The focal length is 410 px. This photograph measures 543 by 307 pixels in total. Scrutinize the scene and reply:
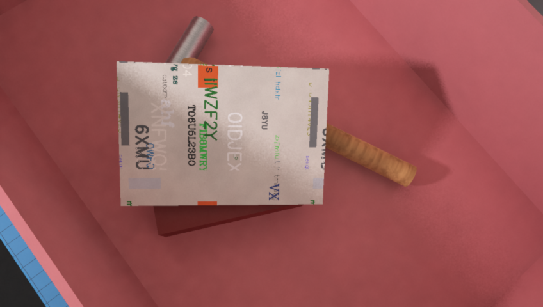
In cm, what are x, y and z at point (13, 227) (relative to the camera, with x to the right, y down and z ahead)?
(-26.2, 7.5, 41.9)

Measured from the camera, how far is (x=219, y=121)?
37.3cm

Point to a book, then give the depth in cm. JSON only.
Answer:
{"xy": [221, 134], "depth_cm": 37.5}

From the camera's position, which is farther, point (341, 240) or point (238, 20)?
point (238, 20)

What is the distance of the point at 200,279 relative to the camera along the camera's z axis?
0.419 metres

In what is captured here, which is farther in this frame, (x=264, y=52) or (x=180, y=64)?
(x=264, y=52)

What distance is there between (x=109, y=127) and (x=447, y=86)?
0.376 metres

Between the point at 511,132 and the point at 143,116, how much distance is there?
36.6 centimetres

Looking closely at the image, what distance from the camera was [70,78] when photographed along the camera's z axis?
18.01 inches

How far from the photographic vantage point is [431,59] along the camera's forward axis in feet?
1.494

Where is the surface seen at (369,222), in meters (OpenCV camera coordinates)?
(0.106, 0.075, 0.447)

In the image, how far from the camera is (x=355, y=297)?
42.7 cm

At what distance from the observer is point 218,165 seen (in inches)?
14.93

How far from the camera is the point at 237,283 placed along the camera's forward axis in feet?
1.380

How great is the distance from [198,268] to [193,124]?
6.02 inches

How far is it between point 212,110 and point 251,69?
0.052m

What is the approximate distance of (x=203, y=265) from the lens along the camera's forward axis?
1.385ft

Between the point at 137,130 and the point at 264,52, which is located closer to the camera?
the point at 137,130
